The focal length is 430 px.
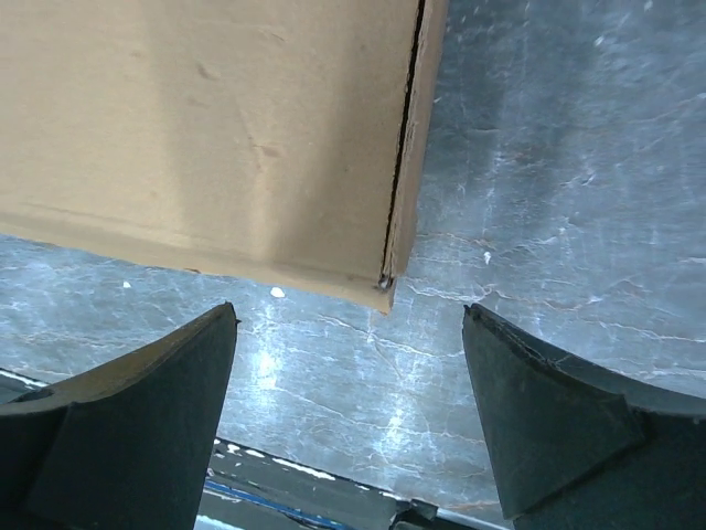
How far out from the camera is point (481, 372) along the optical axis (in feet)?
0.421

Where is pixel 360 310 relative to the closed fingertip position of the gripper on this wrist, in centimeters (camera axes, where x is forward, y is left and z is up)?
(8.0, -0.6, -0.7)

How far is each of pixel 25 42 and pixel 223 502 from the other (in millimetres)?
356

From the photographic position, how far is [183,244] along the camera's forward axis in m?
0.148

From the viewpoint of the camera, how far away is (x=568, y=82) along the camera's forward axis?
15.5cm

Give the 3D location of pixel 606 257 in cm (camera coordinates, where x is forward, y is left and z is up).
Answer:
(18.6, -11.0, 0.4)

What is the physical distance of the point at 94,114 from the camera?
13.1 centimetres

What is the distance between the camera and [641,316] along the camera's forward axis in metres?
0.196

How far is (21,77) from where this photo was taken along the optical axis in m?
0.131

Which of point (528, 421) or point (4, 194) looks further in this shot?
point (4, 194)

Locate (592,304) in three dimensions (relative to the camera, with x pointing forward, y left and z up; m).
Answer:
(0.199, -0.111, -0.018)

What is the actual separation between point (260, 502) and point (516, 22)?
14.47 inches

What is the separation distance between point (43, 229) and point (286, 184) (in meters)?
0.102

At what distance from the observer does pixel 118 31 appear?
11.7 centimetres

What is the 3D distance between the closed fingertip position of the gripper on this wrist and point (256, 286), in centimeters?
10.2

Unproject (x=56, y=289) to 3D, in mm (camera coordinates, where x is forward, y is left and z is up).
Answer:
(275, 191, -15)

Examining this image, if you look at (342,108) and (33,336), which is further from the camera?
(33,336)

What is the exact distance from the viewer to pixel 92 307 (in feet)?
0.905

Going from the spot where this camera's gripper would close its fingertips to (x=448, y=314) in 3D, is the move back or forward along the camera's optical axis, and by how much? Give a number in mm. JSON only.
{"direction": "forward", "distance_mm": 69}

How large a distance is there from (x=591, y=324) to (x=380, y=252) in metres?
0.131

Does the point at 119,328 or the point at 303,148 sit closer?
the point at 303,148

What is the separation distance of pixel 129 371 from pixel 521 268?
0.166 m

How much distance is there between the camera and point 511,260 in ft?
0.644

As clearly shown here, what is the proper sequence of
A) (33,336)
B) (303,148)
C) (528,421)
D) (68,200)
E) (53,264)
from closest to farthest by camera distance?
(528,421) < (303,148) < (68,200) < (53,264) < (33,336)

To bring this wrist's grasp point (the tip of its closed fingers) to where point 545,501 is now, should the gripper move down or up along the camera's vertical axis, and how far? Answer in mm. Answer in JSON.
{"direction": "down", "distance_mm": 31}

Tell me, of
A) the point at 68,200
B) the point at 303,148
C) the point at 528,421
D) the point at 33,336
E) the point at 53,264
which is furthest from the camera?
the point at 33,336

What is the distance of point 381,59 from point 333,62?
0.012 meters
